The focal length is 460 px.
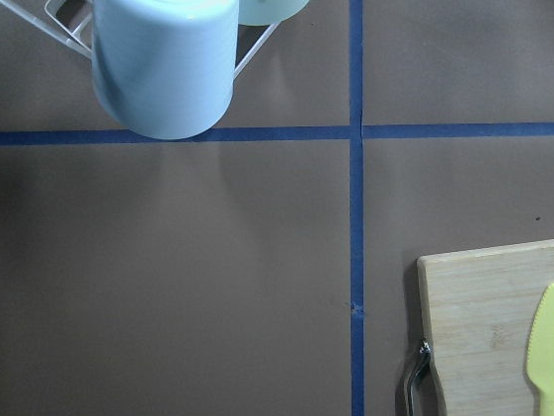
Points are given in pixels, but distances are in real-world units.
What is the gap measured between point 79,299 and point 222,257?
112 mm

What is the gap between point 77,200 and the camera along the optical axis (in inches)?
13.40

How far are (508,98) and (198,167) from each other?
9.20 inches

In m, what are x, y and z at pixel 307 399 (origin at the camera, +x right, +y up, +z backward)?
(0.023, -0.147, -0.352)

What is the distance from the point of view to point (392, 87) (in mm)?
337

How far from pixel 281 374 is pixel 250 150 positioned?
17.1 centimetres

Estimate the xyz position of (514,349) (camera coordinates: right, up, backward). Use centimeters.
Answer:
(17.5, -10.4, -33.6)

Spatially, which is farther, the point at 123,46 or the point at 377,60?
the point at 377,60

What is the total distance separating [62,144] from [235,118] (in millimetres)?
128

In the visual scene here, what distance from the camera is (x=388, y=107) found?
33.8cm

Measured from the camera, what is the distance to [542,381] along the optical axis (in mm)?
337

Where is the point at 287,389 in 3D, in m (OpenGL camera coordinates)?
(0.008, -0.139, -0.352)

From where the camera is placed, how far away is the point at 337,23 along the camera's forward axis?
333mm

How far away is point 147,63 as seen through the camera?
7.79 inches

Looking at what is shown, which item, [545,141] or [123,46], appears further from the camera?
[545,141]

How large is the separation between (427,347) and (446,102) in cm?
18.2

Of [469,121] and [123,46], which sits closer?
[123,46]

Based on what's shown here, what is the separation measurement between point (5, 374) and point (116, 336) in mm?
90

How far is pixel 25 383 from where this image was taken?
0.349 meters

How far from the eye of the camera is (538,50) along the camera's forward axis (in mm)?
335

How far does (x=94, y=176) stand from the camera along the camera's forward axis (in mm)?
339
